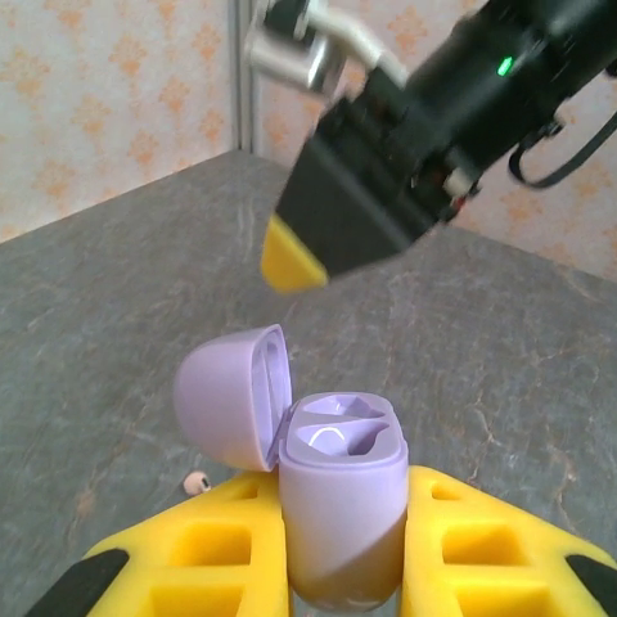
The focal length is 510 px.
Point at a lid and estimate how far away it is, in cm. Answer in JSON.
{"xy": [232, 386], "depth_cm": 7.2}
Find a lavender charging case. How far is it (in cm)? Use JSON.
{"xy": [337, 446], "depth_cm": 7.8}
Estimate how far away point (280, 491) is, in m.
0.073
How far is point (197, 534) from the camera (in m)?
0.069
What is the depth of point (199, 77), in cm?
76.6
